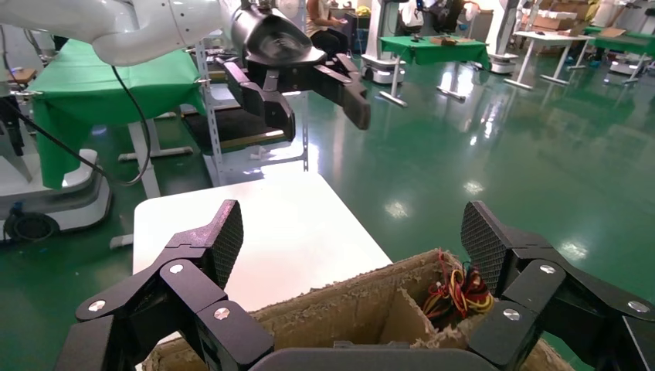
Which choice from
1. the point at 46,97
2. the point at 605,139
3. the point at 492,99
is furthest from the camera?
the point at 492,99

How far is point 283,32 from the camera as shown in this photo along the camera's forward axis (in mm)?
345

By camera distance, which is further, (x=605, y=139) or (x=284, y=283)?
(x=605, y=139)

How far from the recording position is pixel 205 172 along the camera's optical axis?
2.276 m

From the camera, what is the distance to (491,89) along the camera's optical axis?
4.465m

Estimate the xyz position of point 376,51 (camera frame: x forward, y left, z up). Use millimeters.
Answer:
(4405, -610, 1806)

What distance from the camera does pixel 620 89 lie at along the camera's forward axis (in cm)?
469.8

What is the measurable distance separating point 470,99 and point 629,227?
2.407 m

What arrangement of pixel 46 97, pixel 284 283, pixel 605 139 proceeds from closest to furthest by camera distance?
pixel 284 283, pixel 46 97, pixel 605 139

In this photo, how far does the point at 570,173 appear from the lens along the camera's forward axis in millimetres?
2683

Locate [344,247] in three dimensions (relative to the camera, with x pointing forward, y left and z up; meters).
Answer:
(0.870, -0.038, -0.151)

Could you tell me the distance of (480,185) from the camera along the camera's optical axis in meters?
2.460

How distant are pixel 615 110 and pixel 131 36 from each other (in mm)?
5077

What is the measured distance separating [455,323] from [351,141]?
2.607m

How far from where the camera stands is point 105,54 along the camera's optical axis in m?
0.522

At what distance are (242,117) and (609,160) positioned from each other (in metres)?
3.089

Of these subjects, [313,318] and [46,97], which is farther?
[46,97]

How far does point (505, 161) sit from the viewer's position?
2798mm

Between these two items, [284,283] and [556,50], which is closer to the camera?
[284,283]

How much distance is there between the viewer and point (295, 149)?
1.945m

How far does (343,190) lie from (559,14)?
5326mm

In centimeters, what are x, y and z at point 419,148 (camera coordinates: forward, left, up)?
(292.8, -78.0, 35.8)

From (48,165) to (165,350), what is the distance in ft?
3.738
